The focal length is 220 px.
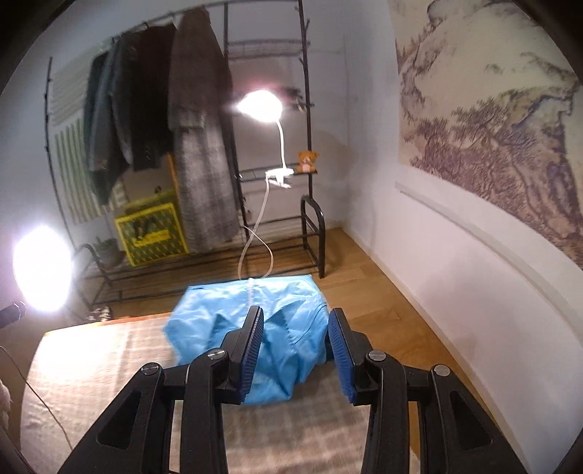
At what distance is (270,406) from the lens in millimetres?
386

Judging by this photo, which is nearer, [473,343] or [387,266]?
[473,343]

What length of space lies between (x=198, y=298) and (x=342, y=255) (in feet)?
3.682

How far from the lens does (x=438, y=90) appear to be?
1.770ft

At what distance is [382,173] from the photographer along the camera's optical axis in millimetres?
1113

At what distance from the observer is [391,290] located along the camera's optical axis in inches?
44.27

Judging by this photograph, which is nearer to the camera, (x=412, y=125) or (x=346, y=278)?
(x=412, y=125)

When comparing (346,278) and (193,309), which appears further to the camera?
(346,278)

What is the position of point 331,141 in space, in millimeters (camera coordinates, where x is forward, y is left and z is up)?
(1423, -287, 749)

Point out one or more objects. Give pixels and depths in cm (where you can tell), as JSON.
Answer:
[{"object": "white wall", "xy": [456, 277], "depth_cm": 71.0}, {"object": "black clothes rack", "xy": [306, 204]}, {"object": "clip lamp", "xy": [259, 106]}, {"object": "cover", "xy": [109, 357], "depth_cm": 45.4}]

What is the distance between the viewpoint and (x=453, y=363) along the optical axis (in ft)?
2.184

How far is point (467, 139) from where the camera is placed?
0.507 meters

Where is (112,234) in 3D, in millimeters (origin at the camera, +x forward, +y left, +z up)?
(1035, 1058, 86)

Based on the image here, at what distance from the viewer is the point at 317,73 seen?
117.2 centimetres

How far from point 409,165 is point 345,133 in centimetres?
70.6

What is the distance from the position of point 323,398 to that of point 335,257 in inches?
43.62

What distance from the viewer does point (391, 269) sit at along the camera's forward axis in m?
1.190

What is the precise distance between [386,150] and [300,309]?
97.6 cm
